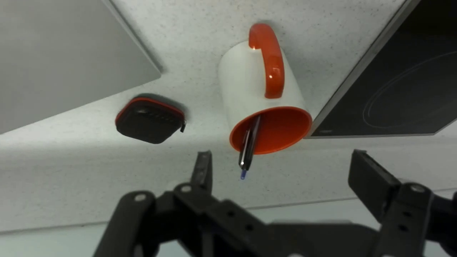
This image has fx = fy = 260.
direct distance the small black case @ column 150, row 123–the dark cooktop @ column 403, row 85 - 14.3 inches
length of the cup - 4.9 inches
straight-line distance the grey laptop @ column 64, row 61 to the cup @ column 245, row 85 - 6.7 inches
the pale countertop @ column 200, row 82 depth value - 12.7 inches
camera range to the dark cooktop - 15.1 inches
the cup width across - 3.0 inches
